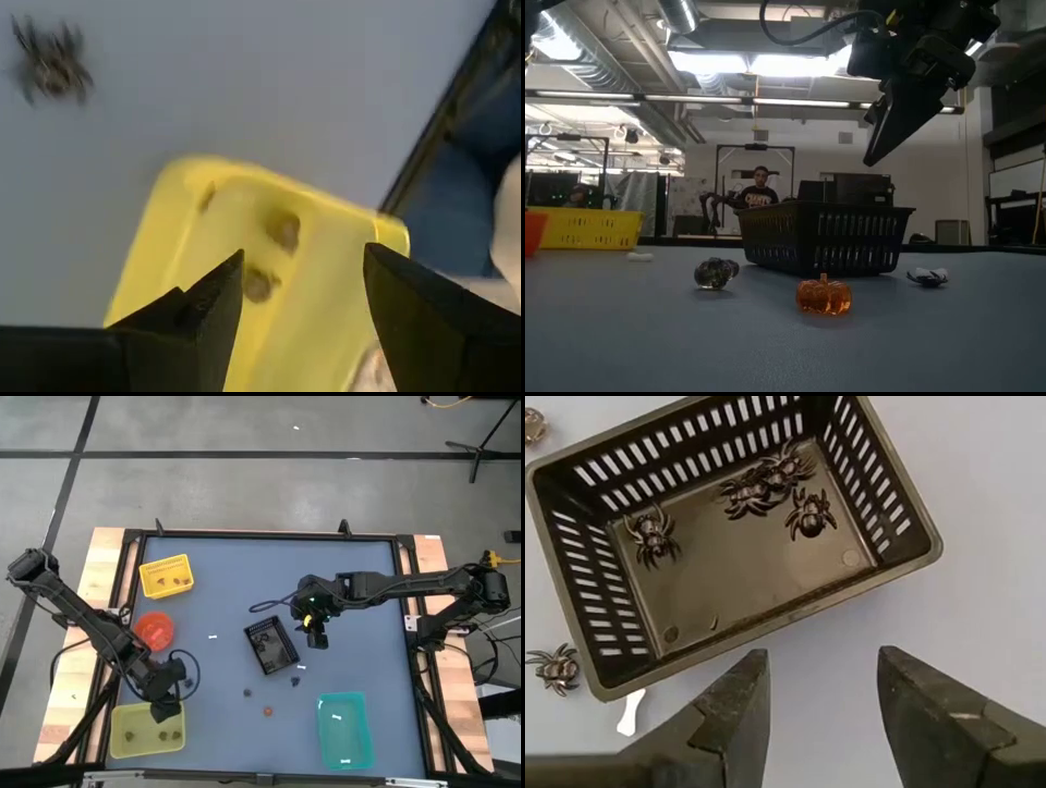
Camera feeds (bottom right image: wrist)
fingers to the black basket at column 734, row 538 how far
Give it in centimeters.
~13.9 centimeters

